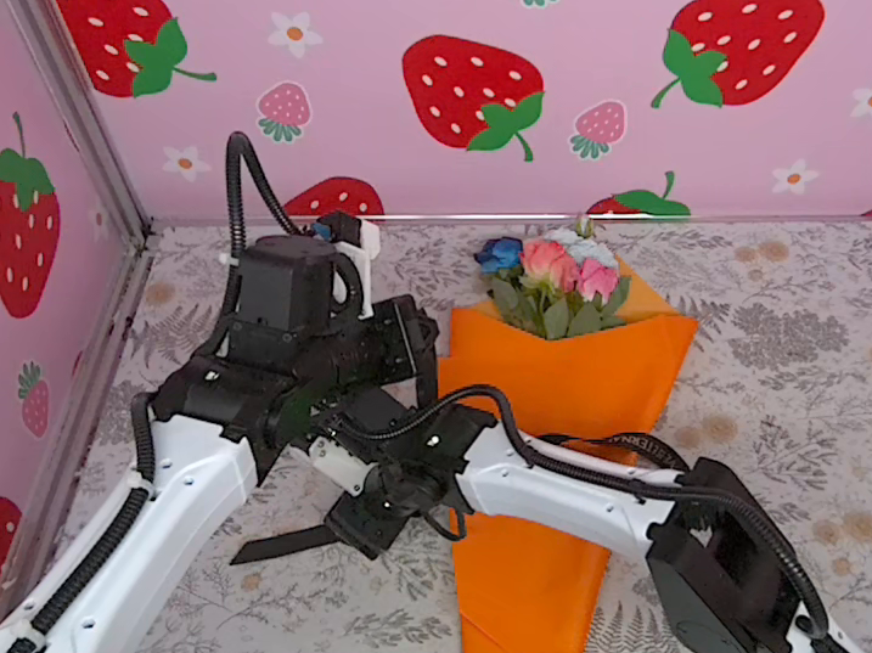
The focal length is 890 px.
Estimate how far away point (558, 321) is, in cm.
108.3
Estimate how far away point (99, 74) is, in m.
1.09
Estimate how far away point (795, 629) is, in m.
0.63
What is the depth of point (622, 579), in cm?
91.4
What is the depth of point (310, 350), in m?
0.65
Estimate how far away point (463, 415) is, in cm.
74.4
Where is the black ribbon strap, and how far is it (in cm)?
(326, 538), 94.7 cm
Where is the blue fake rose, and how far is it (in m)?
(499, 254), 1.139 m
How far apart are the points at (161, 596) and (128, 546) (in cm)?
3.9
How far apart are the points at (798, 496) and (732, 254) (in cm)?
36.9
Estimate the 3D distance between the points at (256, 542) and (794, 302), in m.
0.72
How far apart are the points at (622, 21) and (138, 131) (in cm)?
63.0
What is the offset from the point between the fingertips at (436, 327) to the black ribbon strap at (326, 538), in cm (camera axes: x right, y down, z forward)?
-12.9, 22.8, 13.9
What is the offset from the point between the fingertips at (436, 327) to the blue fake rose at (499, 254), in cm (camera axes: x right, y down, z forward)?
5.2, -8.6, 33.1
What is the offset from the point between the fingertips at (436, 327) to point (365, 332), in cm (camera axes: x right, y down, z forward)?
-4.6, 0.1, -10.7
